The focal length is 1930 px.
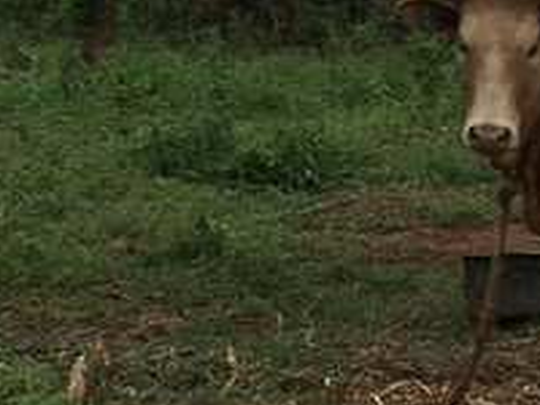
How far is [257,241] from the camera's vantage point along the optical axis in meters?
9.18

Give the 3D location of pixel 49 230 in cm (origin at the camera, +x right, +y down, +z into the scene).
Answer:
(-103, 13, 926)

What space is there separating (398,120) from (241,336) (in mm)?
5169

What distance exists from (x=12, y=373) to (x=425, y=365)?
4.89ft

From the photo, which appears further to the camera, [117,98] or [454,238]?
[117,98]

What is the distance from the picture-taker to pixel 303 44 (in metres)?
18.4

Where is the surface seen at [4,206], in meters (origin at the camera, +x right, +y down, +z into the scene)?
(-1.33, 0.02, 9.91)

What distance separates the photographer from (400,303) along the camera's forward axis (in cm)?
808

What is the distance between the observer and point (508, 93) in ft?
18.6

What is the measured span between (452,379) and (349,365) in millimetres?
421

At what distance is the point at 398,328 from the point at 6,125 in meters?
5.44

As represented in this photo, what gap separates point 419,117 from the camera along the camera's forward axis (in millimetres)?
12725

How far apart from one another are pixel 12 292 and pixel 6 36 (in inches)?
471

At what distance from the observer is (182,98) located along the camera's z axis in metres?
13.6

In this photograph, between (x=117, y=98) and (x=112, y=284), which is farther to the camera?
(x=117, y=98)

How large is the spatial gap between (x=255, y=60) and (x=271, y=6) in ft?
8.82

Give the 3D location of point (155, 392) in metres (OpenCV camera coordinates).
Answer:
(-0.40, 0.67, 6.88)

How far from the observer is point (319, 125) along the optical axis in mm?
12357

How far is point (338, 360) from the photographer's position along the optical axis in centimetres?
728

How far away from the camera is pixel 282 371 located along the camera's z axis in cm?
707
